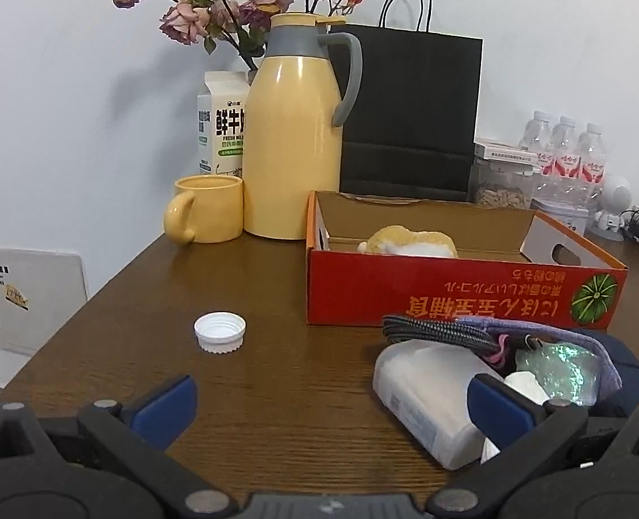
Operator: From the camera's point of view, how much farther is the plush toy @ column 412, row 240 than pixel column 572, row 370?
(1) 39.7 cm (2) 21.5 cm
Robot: 2
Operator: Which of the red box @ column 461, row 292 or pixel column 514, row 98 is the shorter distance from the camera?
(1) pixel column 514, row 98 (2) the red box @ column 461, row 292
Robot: 2
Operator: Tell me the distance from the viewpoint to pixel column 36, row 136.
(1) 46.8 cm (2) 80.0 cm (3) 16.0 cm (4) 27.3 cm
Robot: 2
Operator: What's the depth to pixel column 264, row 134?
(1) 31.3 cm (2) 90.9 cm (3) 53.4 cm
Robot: 3
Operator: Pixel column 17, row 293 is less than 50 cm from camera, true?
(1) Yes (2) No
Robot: 2
